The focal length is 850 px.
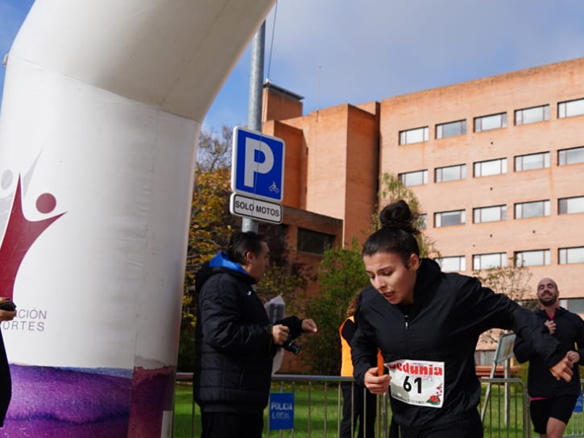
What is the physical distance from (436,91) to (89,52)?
187 ft

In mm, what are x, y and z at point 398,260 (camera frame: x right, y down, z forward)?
(470, 183, 3748)

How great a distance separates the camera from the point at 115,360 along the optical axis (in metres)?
5.19

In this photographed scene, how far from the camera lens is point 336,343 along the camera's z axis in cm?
3685

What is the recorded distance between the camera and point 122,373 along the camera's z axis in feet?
17.1

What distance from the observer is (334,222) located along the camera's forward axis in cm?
5661

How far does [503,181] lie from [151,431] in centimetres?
5297

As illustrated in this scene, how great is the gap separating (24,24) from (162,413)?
261 centimetres

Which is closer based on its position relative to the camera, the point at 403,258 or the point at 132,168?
the point at 403,258

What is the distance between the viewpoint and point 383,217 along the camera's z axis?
4.60 meters

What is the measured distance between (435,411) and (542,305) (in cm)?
473

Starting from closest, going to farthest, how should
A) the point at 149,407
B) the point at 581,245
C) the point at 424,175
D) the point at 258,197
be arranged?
the point at 149,407 < the point at 258,197 < the point at 581,245 < the point at 424,175

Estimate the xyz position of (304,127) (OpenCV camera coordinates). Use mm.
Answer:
(1018, -6861, 65496)

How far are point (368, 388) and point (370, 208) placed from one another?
193 ft

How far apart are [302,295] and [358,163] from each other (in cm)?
2120

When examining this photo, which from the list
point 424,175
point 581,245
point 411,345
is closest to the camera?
point 411,345

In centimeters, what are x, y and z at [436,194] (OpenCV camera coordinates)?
(1017, -174, 5967)

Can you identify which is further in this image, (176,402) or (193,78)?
(176,402)

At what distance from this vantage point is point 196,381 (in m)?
5.78

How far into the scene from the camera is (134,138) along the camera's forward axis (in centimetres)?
544

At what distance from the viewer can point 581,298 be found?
165ft

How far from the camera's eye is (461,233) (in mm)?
57632
